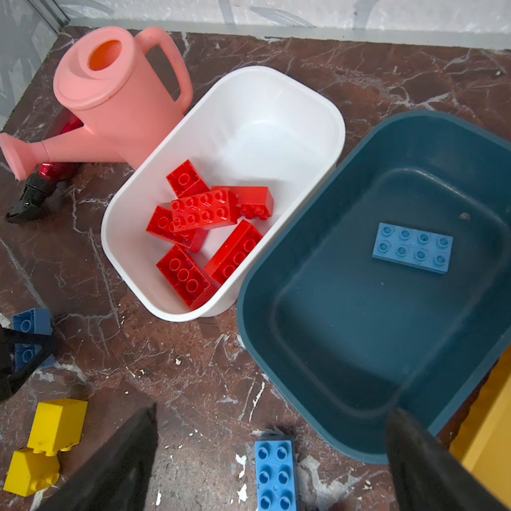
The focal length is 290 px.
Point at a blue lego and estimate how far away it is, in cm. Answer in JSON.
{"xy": [273, 451], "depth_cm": 24.0}
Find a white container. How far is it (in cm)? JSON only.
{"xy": [262, 133], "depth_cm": 35.2}
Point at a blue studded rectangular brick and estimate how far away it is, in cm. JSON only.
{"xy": [420, 249], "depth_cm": 26.1}
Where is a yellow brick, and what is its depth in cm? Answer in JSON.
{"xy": [60, 416], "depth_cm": 28.4}
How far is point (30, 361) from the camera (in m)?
0.306
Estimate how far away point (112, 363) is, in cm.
31.9
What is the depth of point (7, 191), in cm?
44.6
